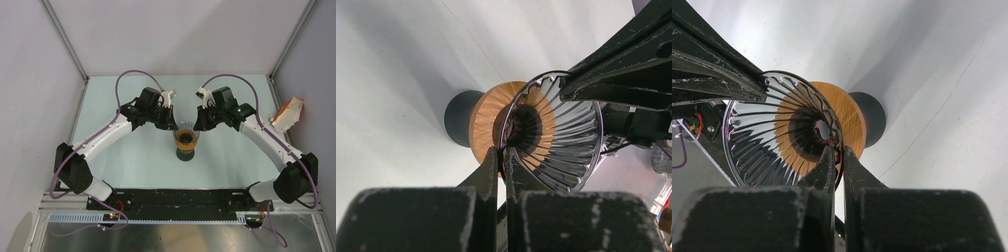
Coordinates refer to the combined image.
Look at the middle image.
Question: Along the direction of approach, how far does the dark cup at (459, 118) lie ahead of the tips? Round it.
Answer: 0.11 m

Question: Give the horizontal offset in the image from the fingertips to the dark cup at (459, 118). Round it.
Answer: 0.06 m left

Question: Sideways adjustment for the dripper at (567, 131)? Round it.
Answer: 0.06 m right

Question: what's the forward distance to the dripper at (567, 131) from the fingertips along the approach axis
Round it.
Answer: 0.04 m

